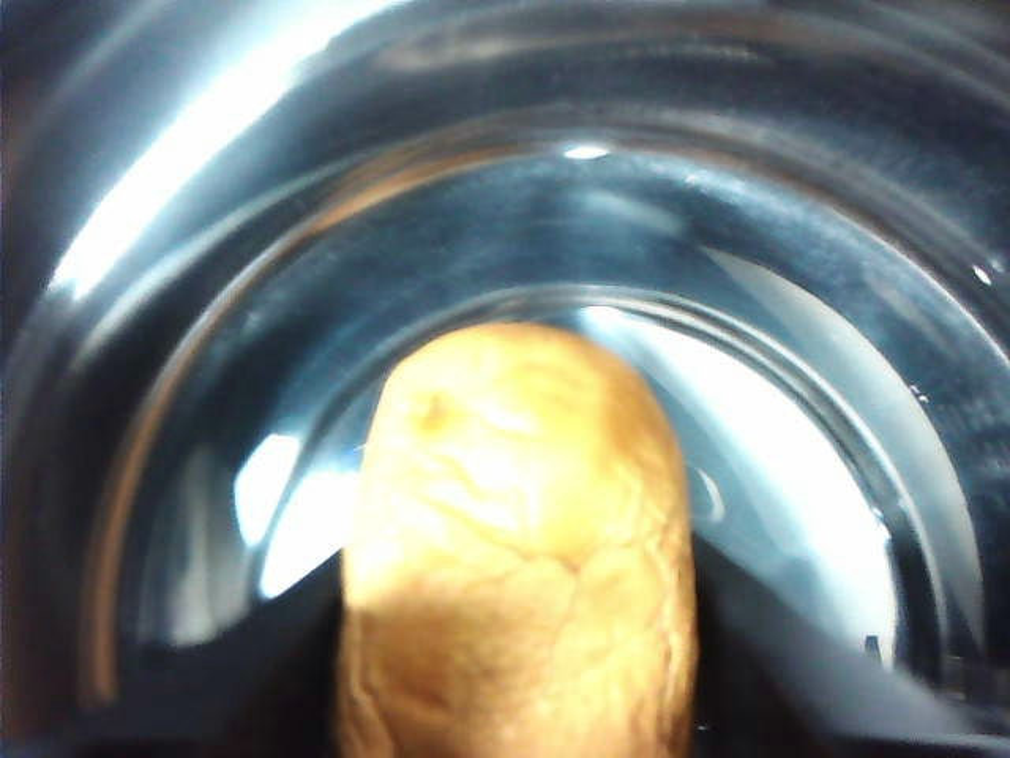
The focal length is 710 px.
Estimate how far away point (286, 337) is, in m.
0.141
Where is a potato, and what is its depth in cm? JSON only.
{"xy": [521, 569], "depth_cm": 8.4}
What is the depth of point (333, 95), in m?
0.115
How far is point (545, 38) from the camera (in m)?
0.117
